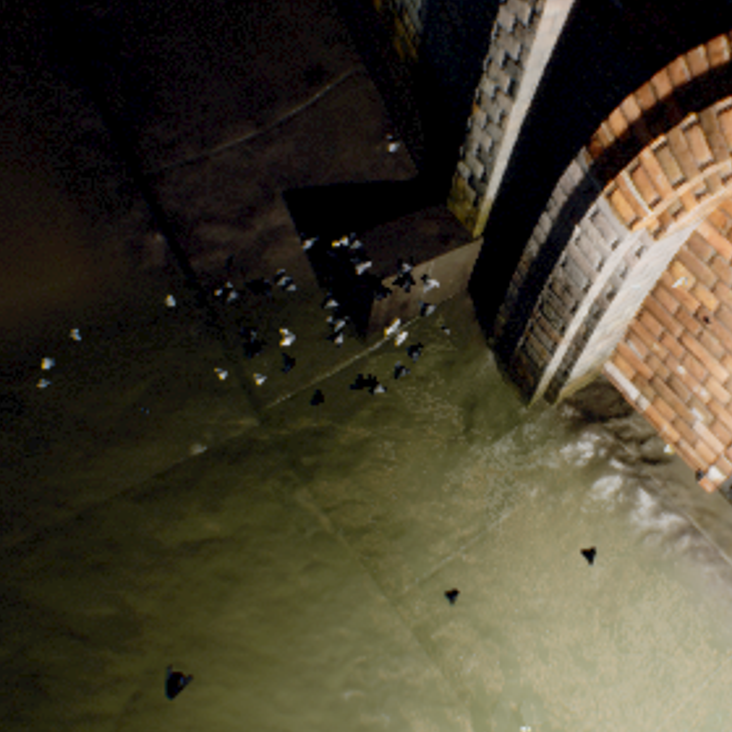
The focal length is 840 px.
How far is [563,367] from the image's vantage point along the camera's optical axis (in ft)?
14.2

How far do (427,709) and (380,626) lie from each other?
452mm

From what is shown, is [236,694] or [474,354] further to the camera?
[474,354]

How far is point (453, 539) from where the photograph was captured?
4.36 metres

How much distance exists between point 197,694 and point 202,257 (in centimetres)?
219

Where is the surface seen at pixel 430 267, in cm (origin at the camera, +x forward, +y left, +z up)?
(450, -37, 53)

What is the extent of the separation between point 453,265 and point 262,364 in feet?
3.84

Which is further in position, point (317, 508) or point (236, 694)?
point (317, 508)

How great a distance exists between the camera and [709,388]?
4.03 metres

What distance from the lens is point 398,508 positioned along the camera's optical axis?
4441 millimetres

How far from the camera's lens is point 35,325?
14.8ft

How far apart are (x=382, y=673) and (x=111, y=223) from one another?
2.70 meters

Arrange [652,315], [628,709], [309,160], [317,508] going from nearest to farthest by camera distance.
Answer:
[628,709] → [652,315] → [317,508] → [309,160]

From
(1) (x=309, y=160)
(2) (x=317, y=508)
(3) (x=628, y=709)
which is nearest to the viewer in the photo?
(3) (x=628, y=709)

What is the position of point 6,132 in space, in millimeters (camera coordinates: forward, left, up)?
(4649, 1761, 1195)

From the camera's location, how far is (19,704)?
12.8ft

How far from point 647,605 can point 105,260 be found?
3.31 m

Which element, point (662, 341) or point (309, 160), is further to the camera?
point (309, 160)

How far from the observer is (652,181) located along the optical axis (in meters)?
3.19

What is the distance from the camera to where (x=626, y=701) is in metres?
3.93

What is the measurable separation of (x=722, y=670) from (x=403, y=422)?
209 centimetres

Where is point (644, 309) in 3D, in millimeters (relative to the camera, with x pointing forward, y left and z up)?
(4201, -1470, 294)

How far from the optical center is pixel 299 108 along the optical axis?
16.4 feet
